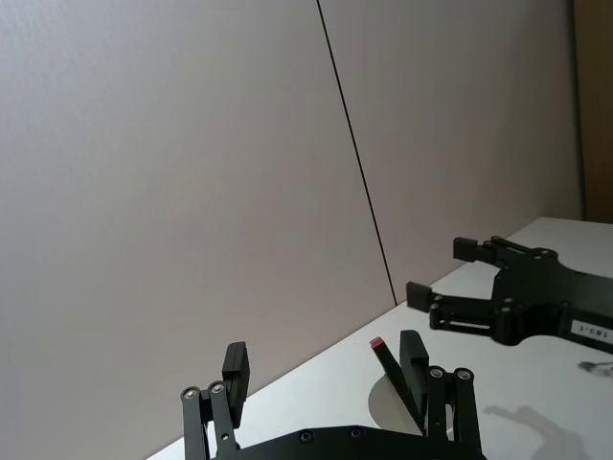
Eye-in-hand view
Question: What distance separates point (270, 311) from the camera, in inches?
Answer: 22.2 inches.

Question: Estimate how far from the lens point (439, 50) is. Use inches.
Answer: 25.0 inches.

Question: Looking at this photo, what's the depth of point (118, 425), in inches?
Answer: 19.1 inches.

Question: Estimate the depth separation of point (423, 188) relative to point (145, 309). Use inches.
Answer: 7.2 inches.

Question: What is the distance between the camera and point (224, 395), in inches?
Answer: 6.3 inches.

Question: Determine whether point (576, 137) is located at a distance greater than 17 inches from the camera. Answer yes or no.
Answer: Yes.

